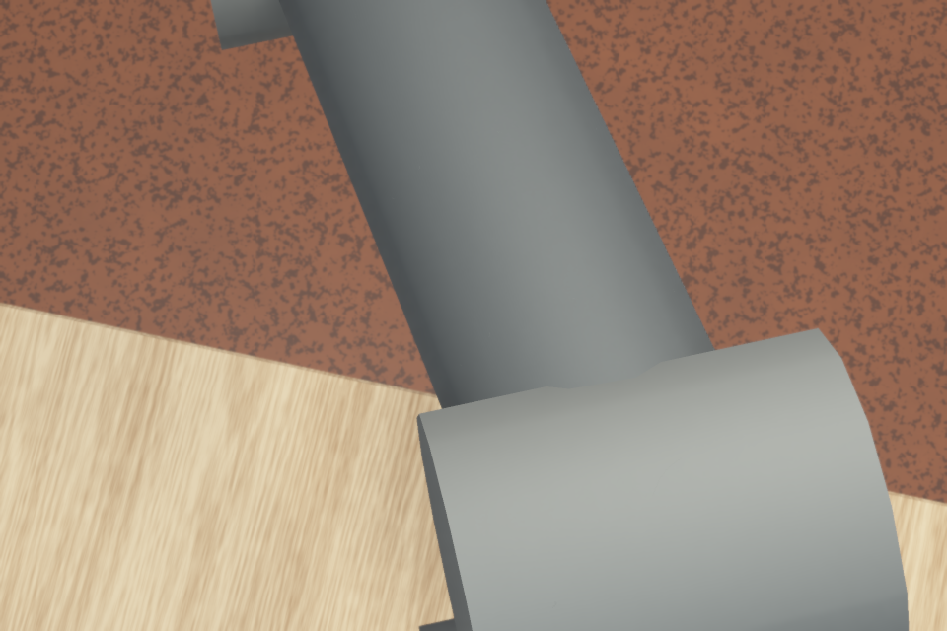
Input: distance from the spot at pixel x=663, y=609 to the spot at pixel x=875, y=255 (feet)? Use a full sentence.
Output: The distance of the spot at pixel x=663, y=609 from the spot at pixel x=875, y=255 is about 4.5 feet.
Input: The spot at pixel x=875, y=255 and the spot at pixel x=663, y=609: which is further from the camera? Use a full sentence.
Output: Comparing the spot at pixel x=663, y=609 and the spot at pixel x=875, y=255, the more distant object is the spot at pixel x=875, y=255.
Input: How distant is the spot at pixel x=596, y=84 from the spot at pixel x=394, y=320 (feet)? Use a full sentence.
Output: The direct distance between the spot at pixel x=394, y=320 and the spot at pixel x=596, y=84 works out to 0.8 feet.
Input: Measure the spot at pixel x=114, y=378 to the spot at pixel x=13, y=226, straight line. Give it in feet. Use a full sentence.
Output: Going straight from the spot at pixel x=114, y=378 to the spot at pixel x=13, y=226 covers 2.6 feet.
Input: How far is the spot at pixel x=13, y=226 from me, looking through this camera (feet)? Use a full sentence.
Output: The spot at pixel x=13, y=226 lies at roughly 6.2 feet from the camera.
